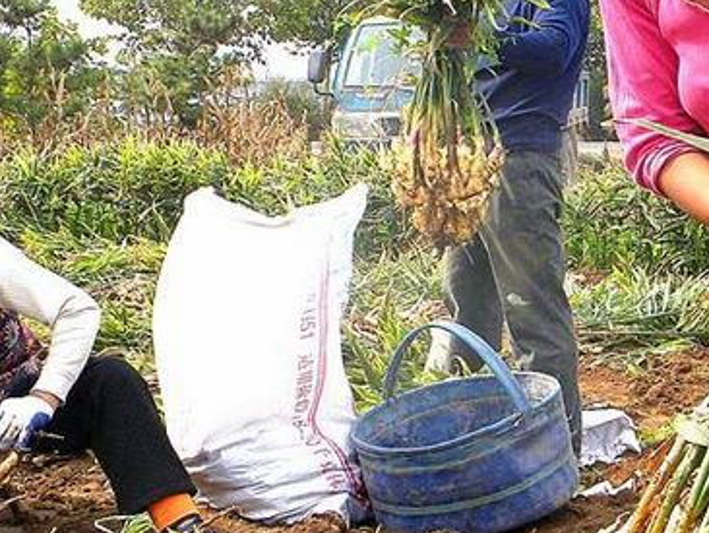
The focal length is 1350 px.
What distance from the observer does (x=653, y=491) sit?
5.62 feet

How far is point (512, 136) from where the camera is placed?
400 centimetres

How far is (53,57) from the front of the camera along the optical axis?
21.7 metres

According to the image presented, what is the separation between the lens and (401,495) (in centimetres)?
353

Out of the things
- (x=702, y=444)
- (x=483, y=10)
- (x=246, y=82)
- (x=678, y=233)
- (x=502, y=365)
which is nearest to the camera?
(x=702, y=444)

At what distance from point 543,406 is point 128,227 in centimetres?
702

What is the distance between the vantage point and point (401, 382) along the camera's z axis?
4600 mm

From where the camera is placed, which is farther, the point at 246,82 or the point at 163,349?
the point at 246,82

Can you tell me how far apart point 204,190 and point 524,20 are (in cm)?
114

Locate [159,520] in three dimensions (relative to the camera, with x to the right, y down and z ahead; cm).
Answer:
(-48, 63, 337)

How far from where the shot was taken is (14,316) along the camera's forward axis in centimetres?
373

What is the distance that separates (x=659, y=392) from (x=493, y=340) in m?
0.94

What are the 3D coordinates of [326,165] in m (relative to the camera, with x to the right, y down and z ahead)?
(-0.19, -0.70, 9.45)

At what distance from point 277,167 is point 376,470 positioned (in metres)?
6.78

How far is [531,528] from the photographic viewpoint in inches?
142

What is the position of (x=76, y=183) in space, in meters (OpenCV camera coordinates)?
(-2.09, -0.63, 10.32)

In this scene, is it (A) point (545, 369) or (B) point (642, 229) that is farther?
(B) point (642, 229)

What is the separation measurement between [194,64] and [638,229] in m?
17.5

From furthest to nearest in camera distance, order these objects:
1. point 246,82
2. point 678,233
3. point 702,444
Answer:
point 246,82 → point 678,233 → point 702,444

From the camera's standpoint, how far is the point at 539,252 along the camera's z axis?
3.93 metres

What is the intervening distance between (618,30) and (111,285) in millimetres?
5778

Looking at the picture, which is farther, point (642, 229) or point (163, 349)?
point (642, 229)

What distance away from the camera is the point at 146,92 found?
14178 millimetres
